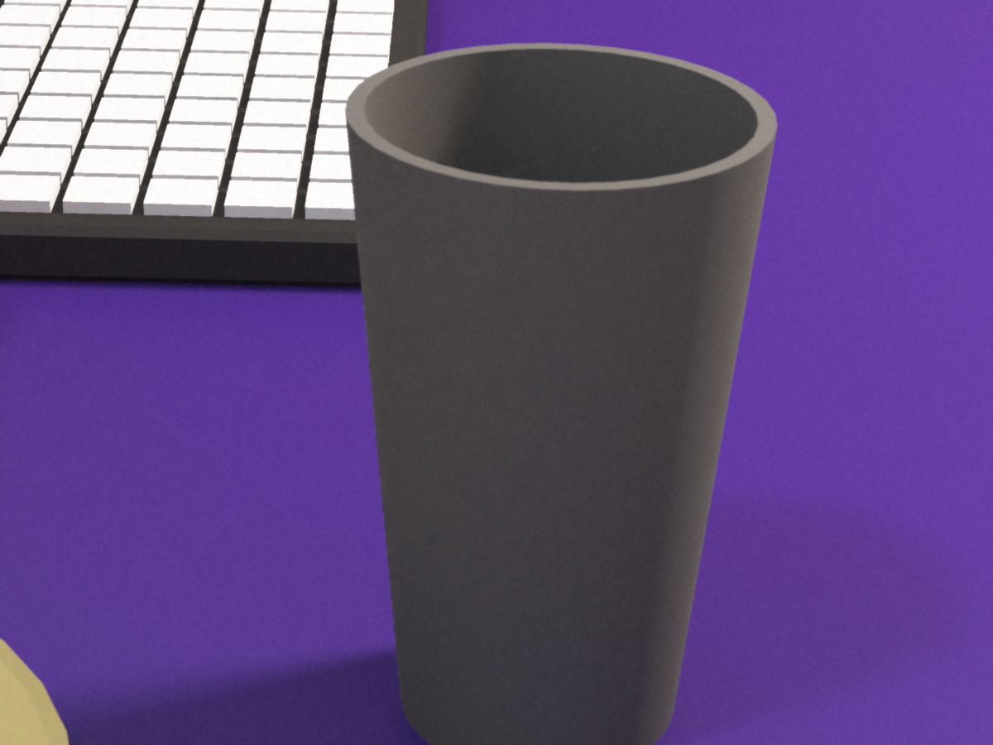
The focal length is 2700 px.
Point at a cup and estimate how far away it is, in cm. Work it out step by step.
Location: (550, 372)
Edges: (371, 394), (729, 394)
Size in the image = 729 − 371 = 358 px
Actual size ≈ 5.8 cm
Depth = focal length × actual size ÷ size in the image = 2700 × 5.8 ÷ 358 = 43.7 cm
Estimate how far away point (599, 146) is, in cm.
46.1
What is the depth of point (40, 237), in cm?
62.9
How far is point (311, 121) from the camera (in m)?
0.698
